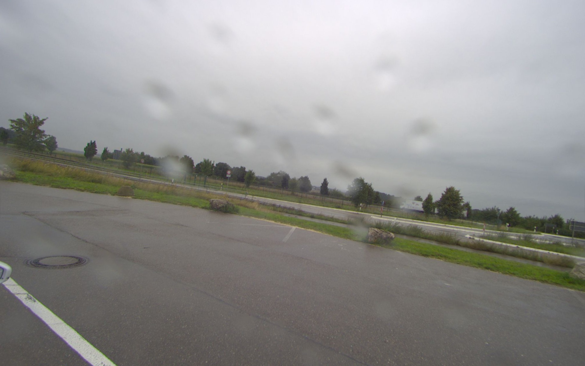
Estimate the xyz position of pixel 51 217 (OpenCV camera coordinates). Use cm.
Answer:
(-602, 63, 748)

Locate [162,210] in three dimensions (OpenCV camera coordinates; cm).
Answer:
(-475, 67, 1087)

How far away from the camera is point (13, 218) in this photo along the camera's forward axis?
691 centimetres

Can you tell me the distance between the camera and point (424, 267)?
731 cm

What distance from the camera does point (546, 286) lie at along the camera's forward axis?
6986 millimetres

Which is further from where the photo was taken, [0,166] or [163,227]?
[0,166]

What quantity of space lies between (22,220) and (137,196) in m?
6.99

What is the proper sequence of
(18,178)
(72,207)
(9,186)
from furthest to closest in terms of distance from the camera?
(18,178) → (9,186) → (72,207)

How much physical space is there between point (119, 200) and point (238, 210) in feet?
15.6

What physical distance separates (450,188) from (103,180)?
49.1 m

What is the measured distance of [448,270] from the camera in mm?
7271

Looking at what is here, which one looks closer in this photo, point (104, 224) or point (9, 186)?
point (104, 224)

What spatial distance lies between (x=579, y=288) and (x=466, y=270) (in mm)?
2587

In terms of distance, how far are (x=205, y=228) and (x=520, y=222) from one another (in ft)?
307

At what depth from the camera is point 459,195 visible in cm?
4844

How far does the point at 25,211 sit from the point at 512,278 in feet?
40.5

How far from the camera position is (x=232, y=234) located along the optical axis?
27.0 feet

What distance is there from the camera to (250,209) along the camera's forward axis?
14541 millimetres

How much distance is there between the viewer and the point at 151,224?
8.16 m

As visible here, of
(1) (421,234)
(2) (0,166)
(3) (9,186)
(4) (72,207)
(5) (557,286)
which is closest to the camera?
(5) (557,286)

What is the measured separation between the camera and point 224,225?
9.60 meters

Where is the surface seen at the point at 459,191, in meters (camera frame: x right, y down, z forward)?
(26.87, 0.14, 48.72)

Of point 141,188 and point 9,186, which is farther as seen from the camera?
point 141,188
